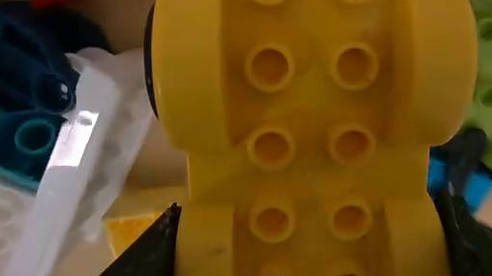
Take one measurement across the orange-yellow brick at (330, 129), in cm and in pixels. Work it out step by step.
Actual size ~ 5.3 cm
Opposite edges: (166, 129), (456, 129)
Size in the image = 456 - 166 = 290 px
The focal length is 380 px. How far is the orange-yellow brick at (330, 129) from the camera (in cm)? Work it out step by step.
Distance from the camera = focal length * actual size / size in the image = 380 * 5.3 / 290 = 6.9 cm
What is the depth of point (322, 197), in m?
0.079
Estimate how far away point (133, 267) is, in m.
0.062
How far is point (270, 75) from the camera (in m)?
0.070
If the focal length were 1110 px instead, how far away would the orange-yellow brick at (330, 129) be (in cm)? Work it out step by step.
Distance from the camera = focal length * actual size / size in the image = 1110 * 5.3 / 290 = 20.3 cm
